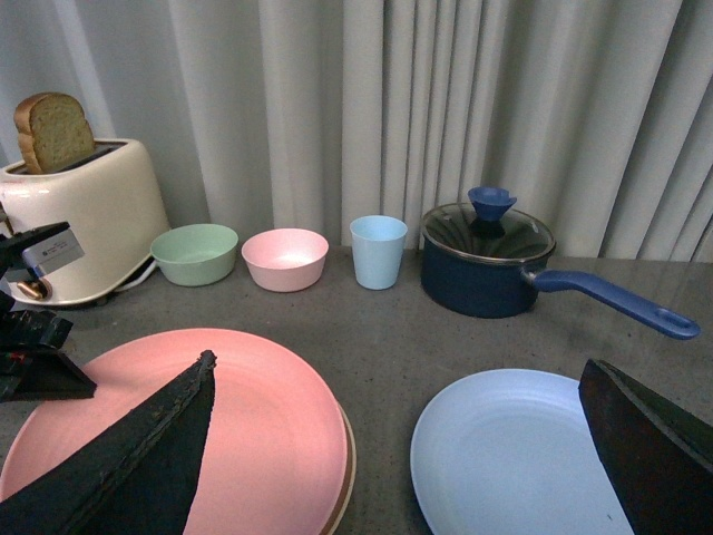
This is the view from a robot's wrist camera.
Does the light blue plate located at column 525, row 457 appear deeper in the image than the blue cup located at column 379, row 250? no
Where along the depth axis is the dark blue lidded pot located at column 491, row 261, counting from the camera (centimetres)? It's 50.0 centimetres away.
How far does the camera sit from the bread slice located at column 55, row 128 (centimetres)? I'd say 52.4 centimetres.
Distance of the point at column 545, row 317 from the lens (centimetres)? It's 55.4 centimetres away.
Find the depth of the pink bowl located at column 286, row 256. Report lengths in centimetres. 64.6 centimetres.
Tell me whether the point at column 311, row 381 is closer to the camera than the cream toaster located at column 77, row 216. yes
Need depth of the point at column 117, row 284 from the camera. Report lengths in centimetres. It's 56.3 centimetres away.
